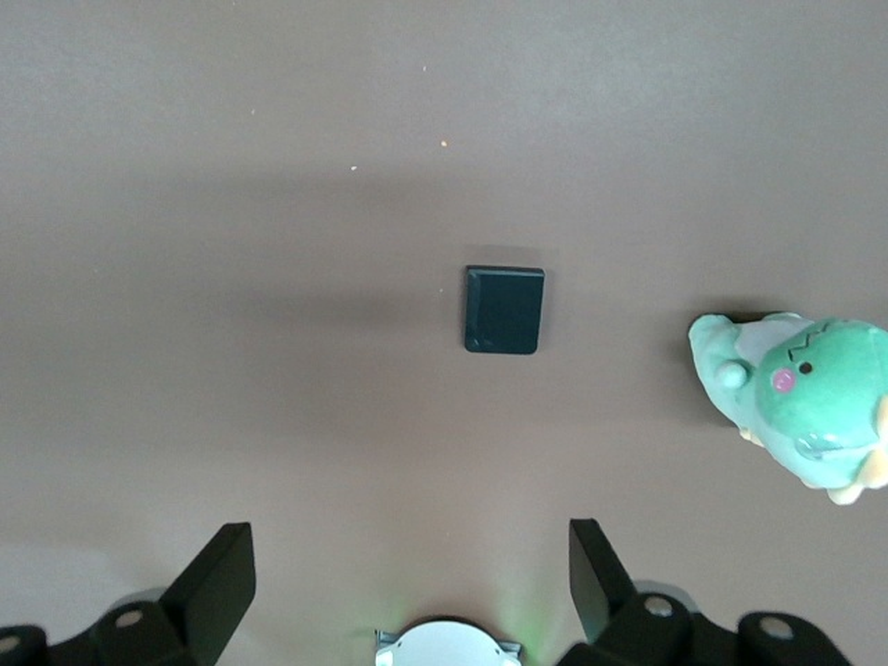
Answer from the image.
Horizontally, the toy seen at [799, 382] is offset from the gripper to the right.
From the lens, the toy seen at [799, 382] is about 369 mm away.
